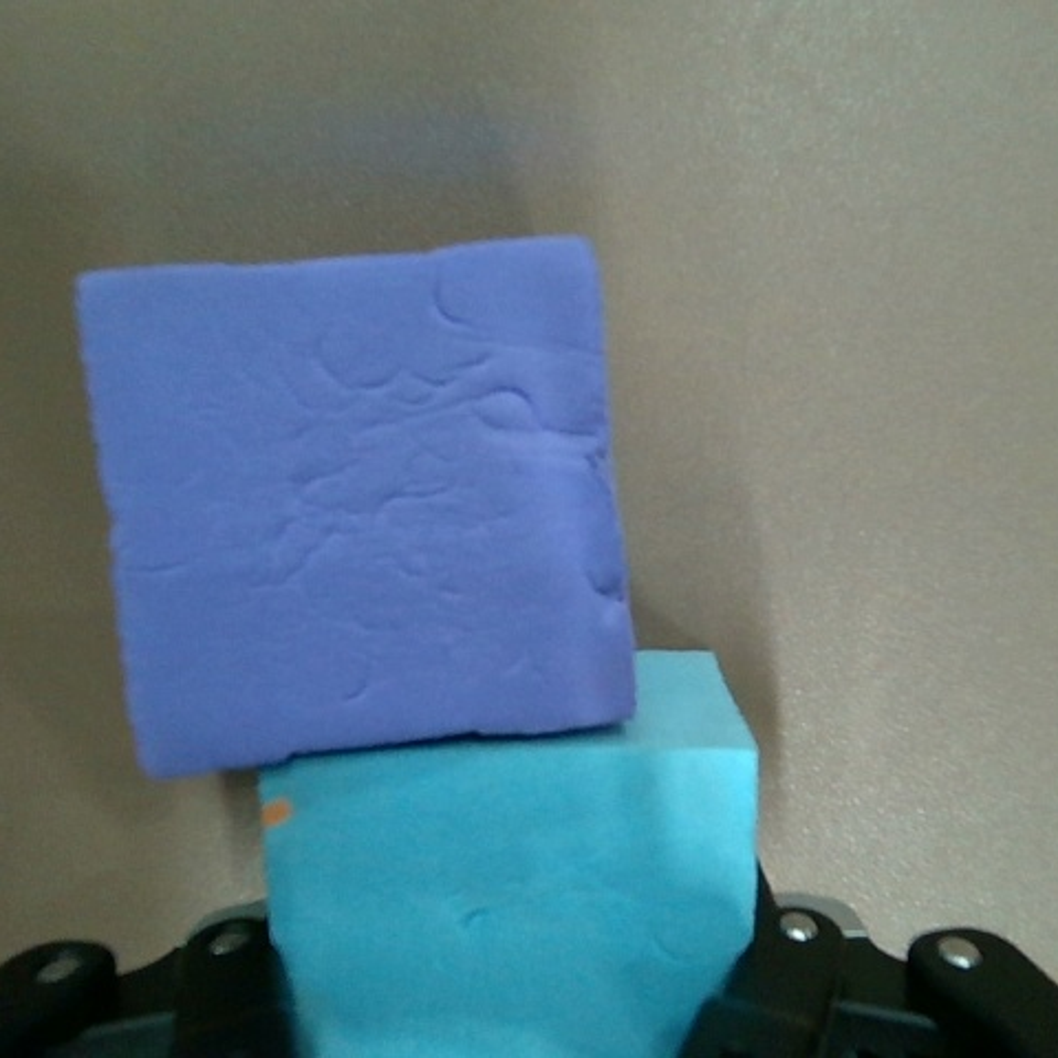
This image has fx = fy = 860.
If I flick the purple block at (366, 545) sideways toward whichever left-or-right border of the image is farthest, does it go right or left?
right

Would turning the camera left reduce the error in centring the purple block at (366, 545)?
yes

